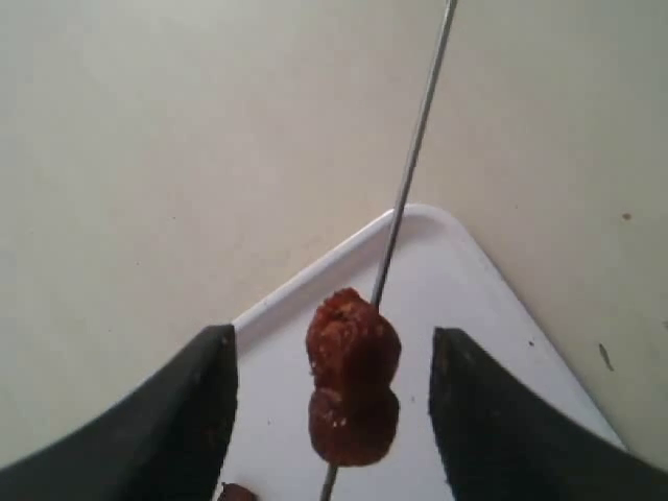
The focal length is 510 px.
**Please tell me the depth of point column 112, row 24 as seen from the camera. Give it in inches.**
Roughly 13.5 in

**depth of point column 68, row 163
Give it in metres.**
Roughly 0.349 m

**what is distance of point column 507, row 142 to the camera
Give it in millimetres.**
Roughly 270 mm

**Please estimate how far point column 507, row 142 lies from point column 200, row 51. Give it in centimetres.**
Roughly 19.3 cm

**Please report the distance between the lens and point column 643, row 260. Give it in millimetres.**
Roughly 250 mm

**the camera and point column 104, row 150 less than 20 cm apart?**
No

